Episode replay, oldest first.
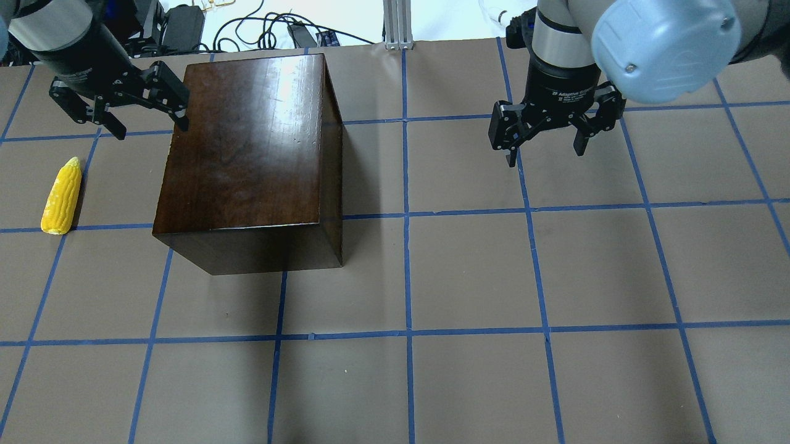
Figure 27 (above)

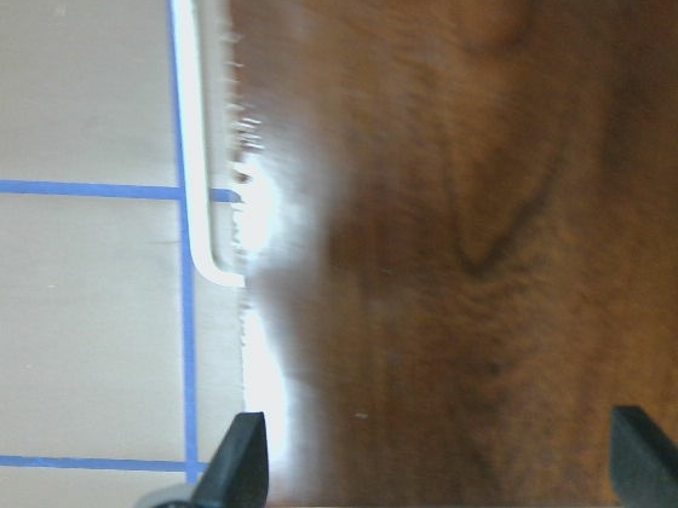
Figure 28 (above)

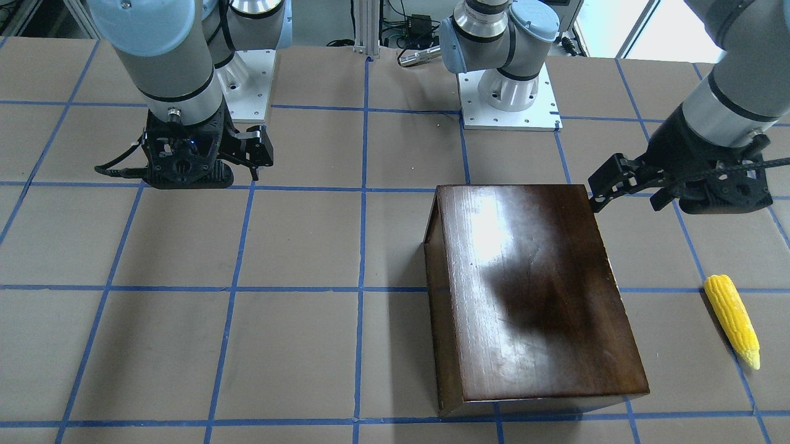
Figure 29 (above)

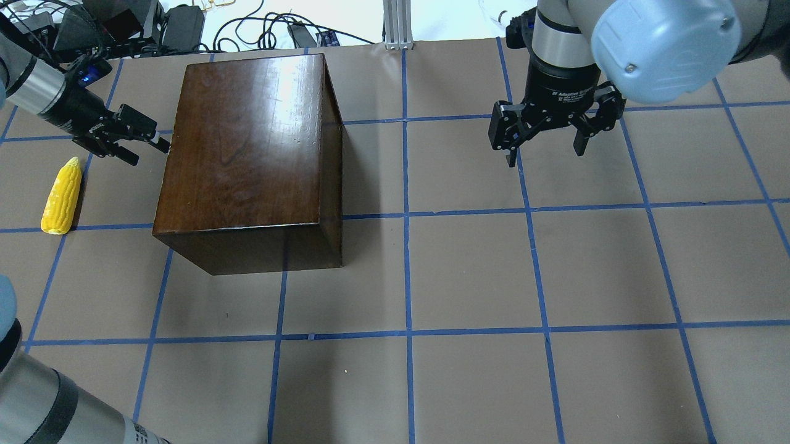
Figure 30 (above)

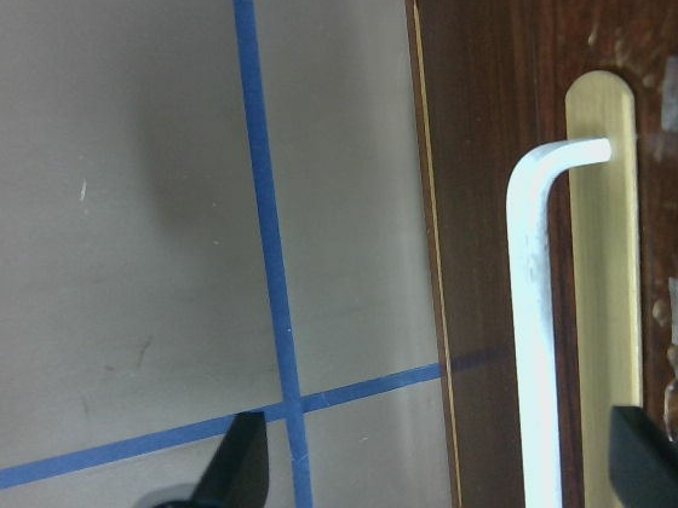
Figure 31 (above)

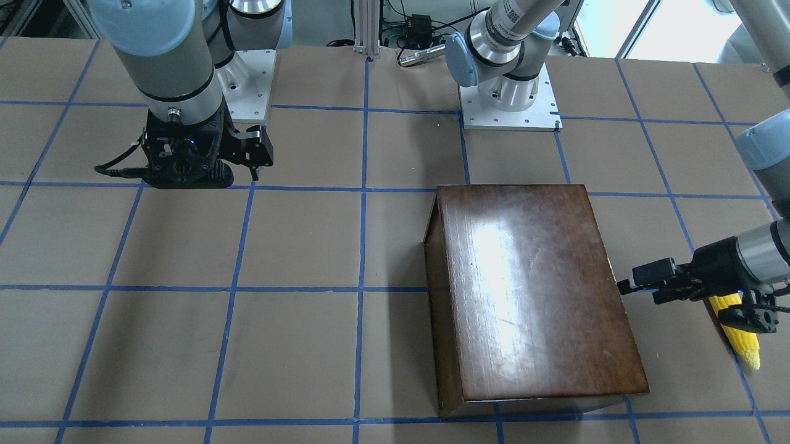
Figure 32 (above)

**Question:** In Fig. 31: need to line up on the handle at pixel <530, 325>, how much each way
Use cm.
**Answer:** Correction is 3.2 centimetres right and 2.2 centimetres up.

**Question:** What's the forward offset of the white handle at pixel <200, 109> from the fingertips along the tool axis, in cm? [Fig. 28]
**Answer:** 28.7 centimetres along the approach axis.

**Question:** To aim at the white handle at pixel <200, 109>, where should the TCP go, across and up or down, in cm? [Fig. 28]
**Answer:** 16.2 centimetres left and 11.1 centimetres up, then it's aligned.

